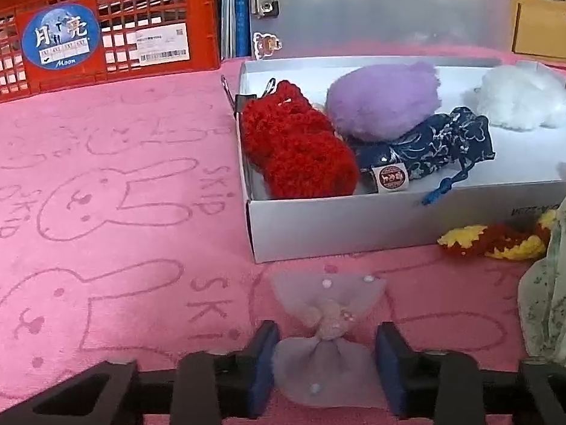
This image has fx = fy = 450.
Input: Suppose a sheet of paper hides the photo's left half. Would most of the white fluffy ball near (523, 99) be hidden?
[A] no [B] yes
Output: [A]
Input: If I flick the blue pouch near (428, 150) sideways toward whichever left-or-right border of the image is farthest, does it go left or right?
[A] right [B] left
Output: [B]
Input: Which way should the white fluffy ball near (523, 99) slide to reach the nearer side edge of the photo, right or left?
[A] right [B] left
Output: [A]
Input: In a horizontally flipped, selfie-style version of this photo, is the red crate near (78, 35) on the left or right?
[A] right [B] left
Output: [A]
